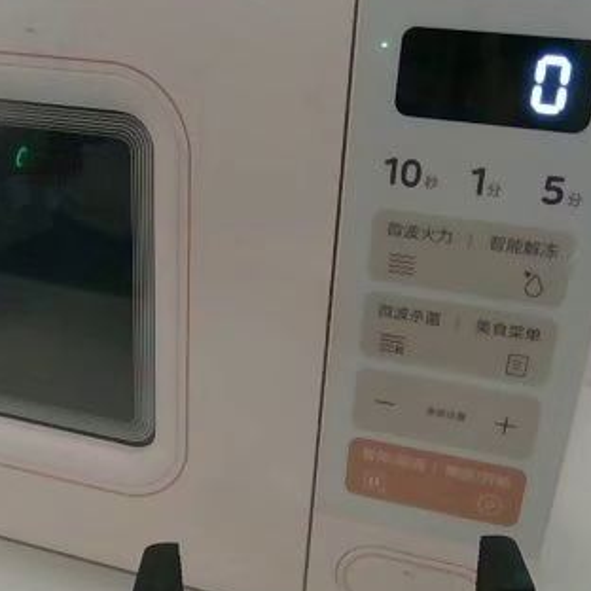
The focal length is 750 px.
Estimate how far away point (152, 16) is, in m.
0.222
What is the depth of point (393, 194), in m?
0.220
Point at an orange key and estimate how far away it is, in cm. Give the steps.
Pixel: (434, 482)
Edges: (349, 463), (521, 500)
Size in the image = sqrt((521 - 349)^2 + (500 - 463)^2) = 176 px
Physical size ≈ 5.8 cm
Depth = focal length * physical size / size in the image = 750 * 5.8 / 176 = 24.7 cm
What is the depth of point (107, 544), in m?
0.308
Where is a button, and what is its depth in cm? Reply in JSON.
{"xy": [413, 578], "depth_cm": 26.8}
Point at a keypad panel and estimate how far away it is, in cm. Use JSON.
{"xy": [480, 262], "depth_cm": 22.0}
